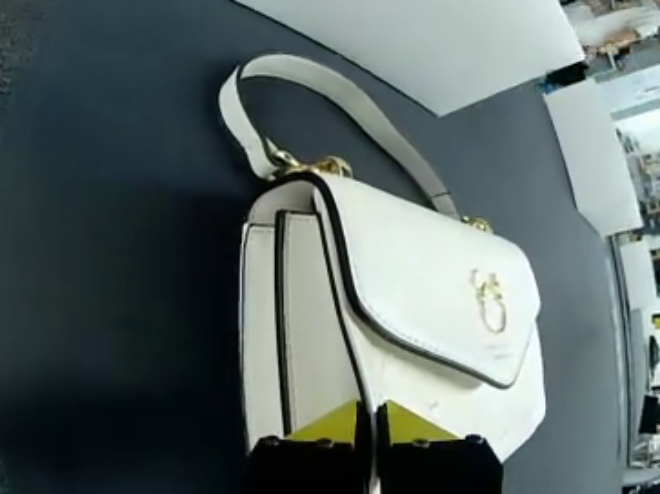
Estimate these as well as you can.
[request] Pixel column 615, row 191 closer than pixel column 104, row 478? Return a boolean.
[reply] False
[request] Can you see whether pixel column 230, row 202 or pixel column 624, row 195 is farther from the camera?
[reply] Pixel column 624, row 195.
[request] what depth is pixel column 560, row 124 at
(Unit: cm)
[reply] 76 cm.
